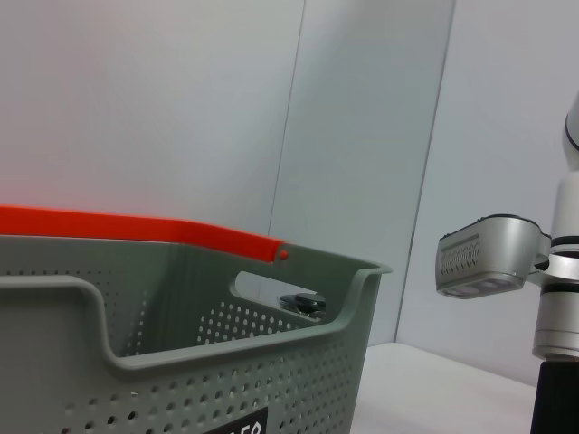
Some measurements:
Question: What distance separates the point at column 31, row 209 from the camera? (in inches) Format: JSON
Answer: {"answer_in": 17.9}

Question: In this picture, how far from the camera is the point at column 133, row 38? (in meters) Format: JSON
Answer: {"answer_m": 0.515}

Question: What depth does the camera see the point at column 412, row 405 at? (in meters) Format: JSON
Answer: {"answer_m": 0.696}

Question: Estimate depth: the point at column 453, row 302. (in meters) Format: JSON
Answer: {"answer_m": 0.951}

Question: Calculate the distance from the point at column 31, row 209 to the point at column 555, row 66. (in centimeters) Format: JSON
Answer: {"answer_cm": 78.1}

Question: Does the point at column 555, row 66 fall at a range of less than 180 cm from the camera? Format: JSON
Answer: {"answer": true}

